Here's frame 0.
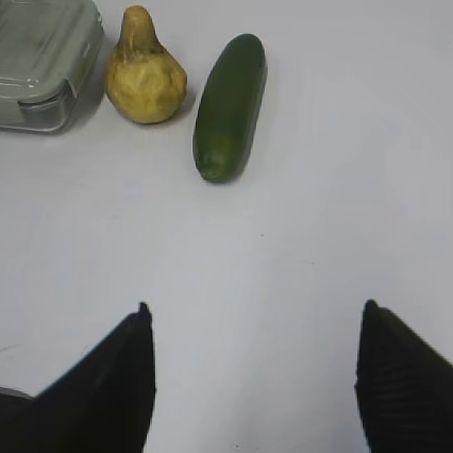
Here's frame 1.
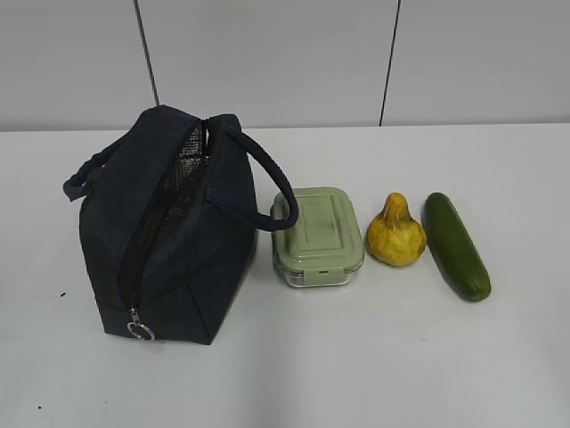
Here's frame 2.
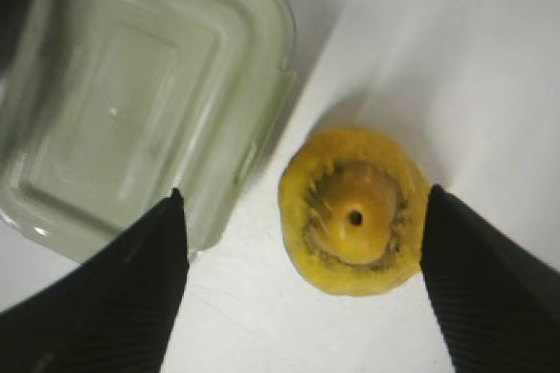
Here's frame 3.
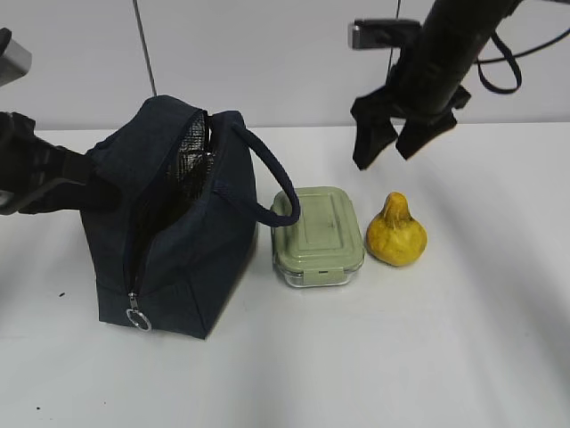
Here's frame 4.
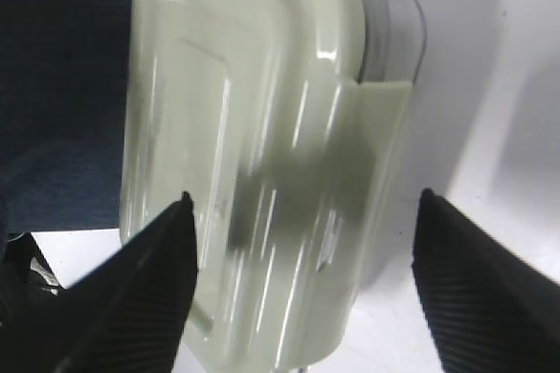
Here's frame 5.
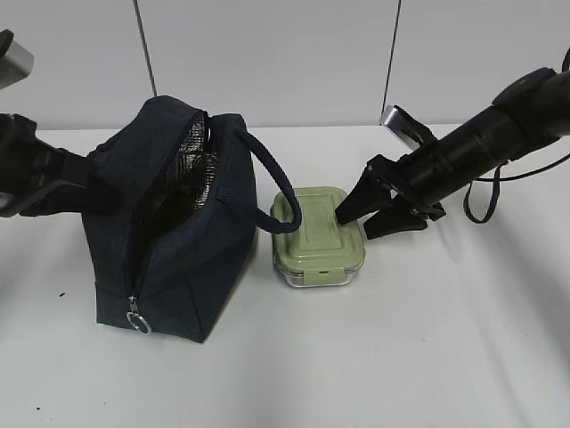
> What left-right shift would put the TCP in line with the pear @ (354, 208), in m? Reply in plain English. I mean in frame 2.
0.017 metres to the right, more or less.
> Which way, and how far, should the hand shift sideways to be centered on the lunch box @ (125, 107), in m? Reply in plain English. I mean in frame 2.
That's 0.066 metres to the left.
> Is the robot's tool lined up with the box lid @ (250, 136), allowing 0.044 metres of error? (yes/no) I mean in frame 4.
yes
